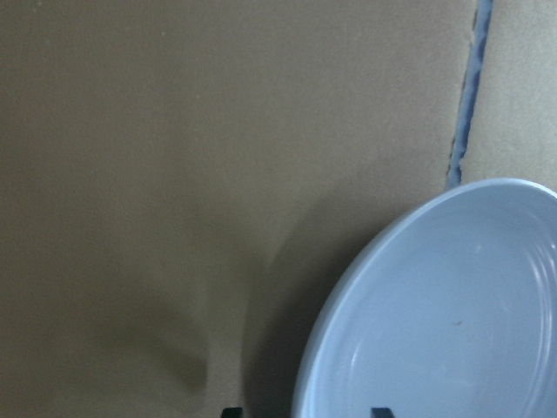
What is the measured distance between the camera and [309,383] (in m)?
0.154

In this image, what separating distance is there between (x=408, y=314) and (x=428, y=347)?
0.024 m

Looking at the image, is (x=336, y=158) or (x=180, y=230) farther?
(x=336, y=158)

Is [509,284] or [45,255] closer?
[45,255]

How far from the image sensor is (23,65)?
12.2 centimetres

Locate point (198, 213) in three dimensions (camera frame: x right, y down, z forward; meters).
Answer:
(-0.030, 0.001, 0.150)

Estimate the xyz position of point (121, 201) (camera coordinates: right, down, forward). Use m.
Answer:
(-0.054, -0.003, 0.139)

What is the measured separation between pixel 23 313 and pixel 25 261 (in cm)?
1.7

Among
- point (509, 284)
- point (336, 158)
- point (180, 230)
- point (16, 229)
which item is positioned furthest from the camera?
point (509, 284)

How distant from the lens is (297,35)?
157 mm

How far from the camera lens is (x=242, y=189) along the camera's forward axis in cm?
15.6

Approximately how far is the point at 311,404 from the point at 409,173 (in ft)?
0.360

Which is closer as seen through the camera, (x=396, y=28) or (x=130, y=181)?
(x=130, y=181)

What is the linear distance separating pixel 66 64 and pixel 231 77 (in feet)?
0.177

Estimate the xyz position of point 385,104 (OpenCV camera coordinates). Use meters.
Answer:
(0.047, -0.047, 0.178)

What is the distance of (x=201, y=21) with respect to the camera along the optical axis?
142 millimetres

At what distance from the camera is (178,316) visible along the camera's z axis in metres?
0.152

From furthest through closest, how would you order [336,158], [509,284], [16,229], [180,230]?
[509,284] → [336,158] → [180,230] → [16,229]

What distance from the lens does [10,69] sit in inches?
4.77

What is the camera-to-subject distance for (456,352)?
0.690 feet

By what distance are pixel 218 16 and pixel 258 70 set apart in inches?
0.90

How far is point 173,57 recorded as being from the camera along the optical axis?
140 millimetres

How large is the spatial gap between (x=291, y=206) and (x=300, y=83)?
1.94 inches
